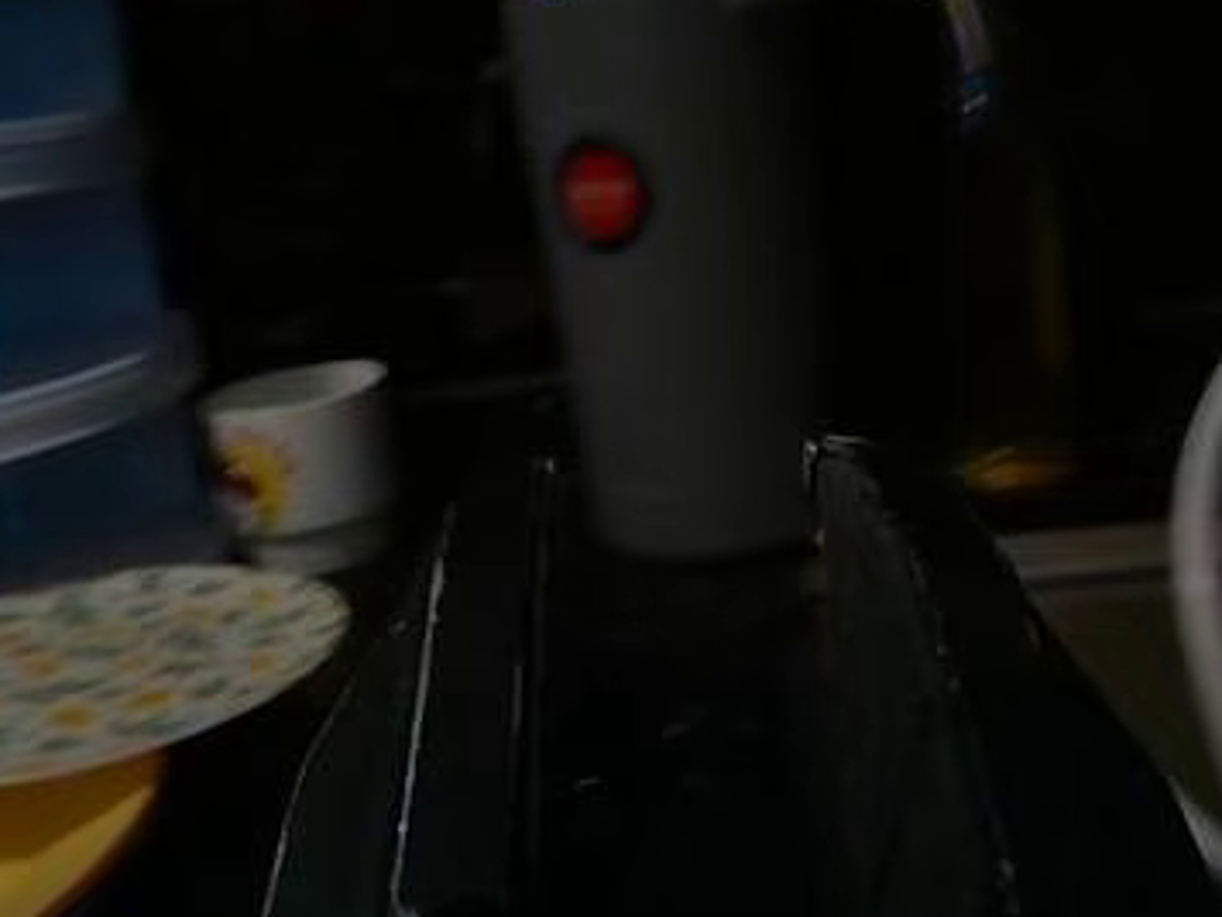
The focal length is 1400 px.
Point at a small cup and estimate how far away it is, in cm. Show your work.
Position in the image: (300, 461)
Edge pixels: (226, 476), (394, 461)
Span in pixels = sqrt((394 - 226)**2 + (476 - 461)**2) = 169 px
Real span ~ 7.5 cm
Depth = focal length * real span / span in pixels = 1400 * 7.5 / 169 = 62.1 cm
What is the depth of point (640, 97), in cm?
54.0
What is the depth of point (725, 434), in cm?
57.0
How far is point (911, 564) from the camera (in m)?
0.085
